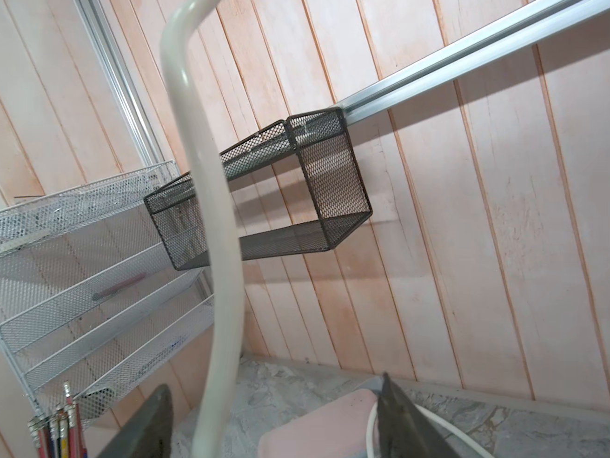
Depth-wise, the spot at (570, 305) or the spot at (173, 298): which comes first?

spot at (570, 305)

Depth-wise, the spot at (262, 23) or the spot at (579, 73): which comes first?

spot at (579, 73)

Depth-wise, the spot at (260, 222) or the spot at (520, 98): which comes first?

spot at (520, 98)

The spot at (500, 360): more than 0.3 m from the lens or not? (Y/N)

Y

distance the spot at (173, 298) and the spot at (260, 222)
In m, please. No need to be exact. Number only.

0.23

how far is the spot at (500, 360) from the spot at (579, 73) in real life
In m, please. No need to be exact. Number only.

0.31

